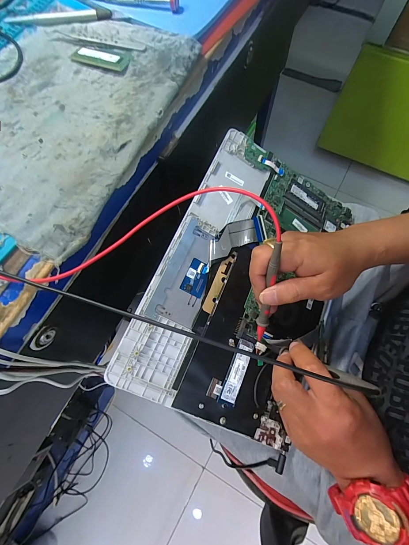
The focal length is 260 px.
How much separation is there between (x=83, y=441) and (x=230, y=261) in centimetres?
80.8

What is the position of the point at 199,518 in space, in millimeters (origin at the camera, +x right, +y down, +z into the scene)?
(-21, 1109, 1167)

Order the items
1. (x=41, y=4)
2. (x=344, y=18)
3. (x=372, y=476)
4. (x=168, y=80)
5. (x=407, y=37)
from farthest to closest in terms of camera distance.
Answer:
1. (x=344, y=18)
2. (x=407, y=37)
3. (x=41, y=4)
4. (x=168, y=80)
5. (x=372, y=476)

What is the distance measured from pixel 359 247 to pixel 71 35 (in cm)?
40.2

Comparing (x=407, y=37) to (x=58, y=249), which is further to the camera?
(x=407, y=37)

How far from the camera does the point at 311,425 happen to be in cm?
21.9

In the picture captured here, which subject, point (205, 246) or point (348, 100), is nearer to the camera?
point (205, 246)

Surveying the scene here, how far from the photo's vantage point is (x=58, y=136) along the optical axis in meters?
0.27

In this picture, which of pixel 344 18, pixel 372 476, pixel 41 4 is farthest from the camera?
pixel 344 18

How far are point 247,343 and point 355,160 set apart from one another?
3.883 ft

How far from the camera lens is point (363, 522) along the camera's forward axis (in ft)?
0.73

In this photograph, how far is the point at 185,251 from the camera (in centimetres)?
30.8

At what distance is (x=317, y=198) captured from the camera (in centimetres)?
38.4

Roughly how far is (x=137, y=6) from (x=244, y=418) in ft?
1.67

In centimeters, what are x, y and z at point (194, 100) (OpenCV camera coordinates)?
(-1.3, -21.2, 32.0)

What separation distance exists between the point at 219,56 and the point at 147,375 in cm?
39.7

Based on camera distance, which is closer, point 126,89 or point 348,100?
point 126,89

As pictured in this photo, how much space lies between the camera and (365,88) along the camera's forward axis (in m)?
0.87

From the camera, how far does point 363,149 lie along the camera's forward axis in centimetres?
106.8

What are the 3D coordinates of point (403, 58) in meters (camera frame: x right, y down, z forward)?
(0.603, -0.647, 0.783)

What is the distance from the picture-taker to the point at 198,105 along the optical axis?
328 millimetres

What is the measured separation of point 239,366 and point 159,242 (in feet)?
0.81

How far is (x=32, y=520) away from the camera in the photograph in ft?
2.42
